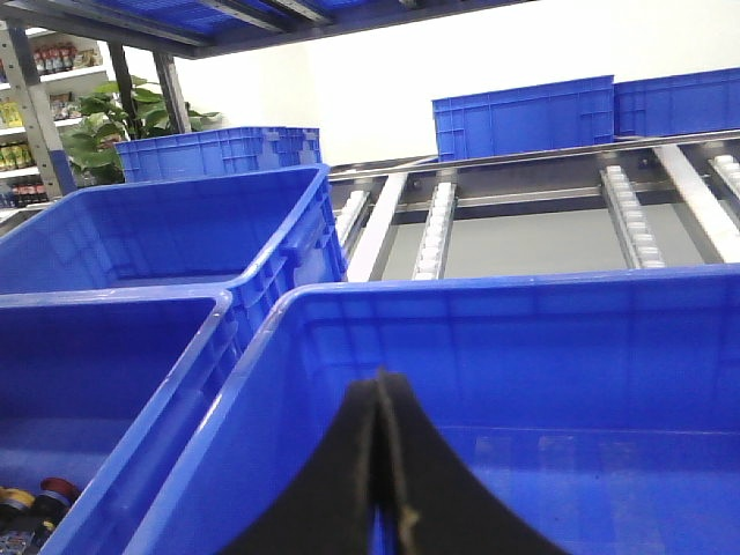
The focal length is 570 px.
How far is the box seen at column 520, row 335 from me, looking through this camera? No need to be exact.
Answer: 47 cm
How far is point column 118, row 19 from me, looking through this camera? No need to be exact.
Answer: 164 cm
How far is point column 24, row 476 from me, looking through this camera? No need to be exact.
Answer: 59 cm
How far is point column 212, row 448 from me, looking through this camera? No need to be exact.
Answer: 36 cm
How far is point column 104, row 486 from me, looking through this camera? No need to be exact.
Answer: 34 cm
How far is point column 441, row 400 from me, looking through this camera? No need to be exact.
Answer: 53 cm
